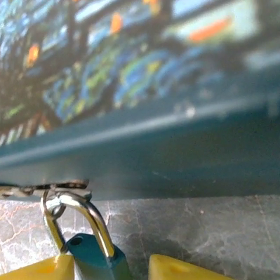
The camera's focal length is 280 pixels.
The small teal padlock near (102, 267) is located 1.1cm from the end effector's fingertips.
